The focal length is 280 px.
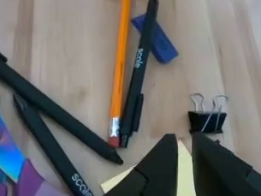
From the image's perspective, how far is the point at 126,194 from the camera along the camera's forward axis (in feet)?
0.203

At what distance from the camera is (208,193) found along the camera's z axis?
0.078 m

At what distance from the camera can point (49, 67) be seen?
8.14 inches

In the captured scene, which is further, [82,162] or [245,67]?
[245,67]

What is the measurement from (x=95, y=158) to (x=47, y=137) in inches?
1.41

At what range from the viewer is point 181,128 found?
23.5 cm

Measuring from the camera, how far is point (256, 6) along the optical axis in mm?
352

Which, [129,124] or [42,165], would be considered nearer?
[42,165]

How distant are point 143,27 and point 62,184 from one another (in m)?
0.146

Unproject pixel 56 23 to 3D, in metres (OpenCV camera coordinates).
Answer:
(-0.057, -0.057, 0.221)

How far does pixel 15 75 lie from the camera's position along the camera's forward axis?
0.187m

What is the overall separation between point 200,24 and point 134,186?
0.258 m

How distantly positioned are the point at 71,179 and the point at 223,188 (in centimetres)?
13.1

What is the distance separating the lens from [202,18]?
295mm

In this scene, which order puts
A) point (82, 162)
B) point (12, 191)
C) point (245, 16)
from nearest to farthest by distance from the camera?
point (12, 191)
point (82, 162)
point (245, 16)

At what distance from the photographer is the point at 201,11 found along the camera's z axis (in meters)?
0.299

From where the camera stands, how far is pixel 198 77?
0.263 metres

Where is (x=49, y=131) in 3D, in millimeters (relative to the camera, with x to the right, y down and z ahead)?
(-51, 22, 185)

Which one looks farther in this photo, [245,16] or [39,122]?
[245,16]

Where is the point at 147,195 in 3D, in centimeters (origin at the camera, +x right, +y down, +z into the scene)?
(0.4, 2.1, 6.1)

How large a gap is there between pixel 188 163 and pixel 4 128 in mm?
132

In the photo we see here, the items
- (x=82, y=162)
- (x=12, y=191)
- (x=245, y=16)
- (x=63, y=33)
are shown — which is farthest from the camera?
(x=245, y=16)

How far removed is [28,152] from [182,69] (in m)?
0.149
